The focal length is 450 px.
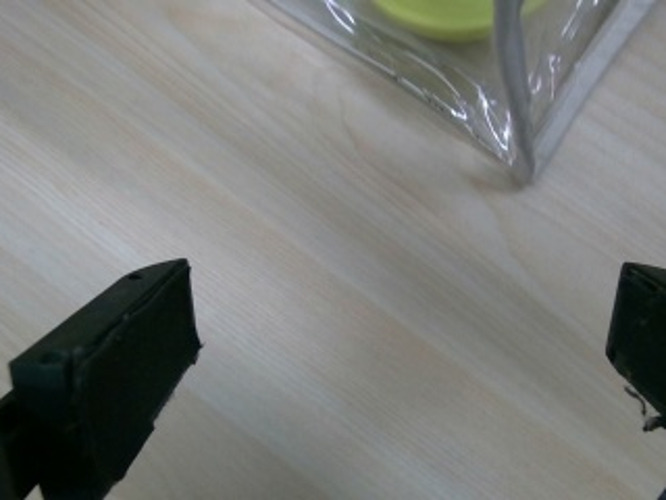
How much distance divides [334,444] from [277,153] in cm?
13.2

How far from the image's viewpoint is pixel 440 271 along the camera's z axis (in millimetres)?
196

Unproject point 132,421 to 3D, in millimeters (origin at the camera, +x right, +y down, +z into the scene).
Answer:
(-31, 27, 72)

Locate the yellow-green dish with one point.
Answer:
(440,15)

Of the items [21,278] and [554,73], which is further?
[21,278]

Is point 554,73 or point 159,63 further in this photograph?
point 159,63

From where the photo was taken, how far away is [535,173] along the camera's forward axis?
191 millimetres

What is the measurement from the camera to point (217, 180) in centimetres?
20.7

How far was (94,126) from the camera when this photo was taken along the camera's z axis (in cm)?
21.4

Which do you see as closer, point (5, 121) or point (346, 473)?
point (346, 473)

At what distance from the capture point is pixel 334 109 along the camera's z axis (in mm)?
202

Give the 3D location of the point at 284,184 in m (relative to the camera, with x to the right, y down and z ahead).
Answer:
(-0.021, -0.029, 0.204)

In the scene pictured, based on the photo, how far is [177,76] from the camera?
0.689ft

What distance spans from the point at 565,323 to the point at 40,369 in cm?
19.0

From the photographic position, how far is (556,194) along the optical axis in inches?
7.51

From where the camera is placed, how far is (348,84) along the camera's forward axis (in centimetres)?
20.1

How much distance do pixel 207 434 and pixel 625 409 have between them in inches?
7.24

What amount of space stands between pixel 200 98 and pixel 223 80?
0.044ft
